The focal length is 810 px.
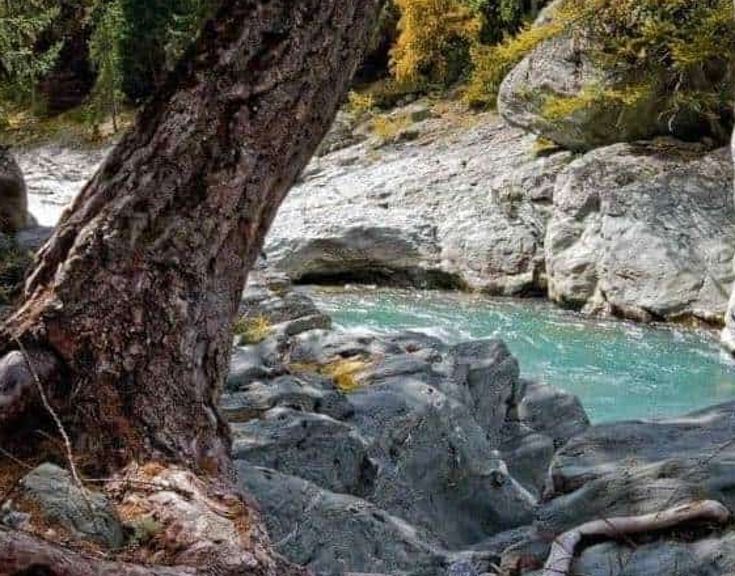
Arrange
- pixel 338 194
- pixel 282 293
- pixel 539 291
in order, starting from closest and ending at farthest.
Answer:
1. pixel 282 293
2. pixel 539 291
3. pixel 338 194

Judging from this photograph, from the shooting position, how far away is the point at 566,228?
16767 mm

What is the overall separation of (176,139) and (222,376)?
94cm

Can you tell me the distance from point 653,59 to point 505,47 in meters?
5.37

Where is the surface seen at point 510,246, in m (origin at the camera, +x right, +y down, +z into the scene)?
(3.17, -0.91, 17.94)

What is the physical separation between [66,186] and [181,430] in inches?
1016

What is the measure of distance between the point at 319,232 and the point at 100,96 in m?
17.0

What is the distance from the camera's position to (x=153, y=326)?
9.96 feet

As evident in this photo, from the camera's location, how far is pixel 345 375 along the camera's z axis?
7.00m

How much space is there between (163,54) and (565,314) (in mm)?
20826

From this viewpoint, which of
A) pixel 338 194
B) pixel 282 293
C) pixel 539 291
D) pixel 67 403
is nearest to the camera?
pixel 67 403

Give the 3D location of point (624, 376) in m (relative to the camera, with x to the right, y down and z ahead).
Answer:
(3.80, 1.31, 11.83)

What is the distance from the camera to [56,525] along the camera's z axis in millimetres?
2259

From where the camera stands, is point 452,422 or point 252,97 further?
point 452,422

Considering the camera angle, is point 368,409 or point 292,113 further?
point 368,409

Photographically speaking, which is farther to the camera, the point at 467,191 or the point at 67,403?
the point at 467,191

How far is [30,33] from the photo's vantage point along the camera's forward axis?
31.4 ft

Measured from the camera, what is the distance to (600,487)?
508cm

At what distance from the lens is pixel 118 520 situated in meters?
2.40

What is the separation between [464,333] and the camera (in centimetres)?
1423

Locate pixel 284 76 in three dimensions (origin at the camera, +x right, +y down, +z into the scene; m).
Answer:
(-0.32, -0.82, 3.19)

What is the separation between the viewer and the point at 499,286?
1777 cm

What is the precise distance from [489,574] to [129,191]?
2896 millimetres
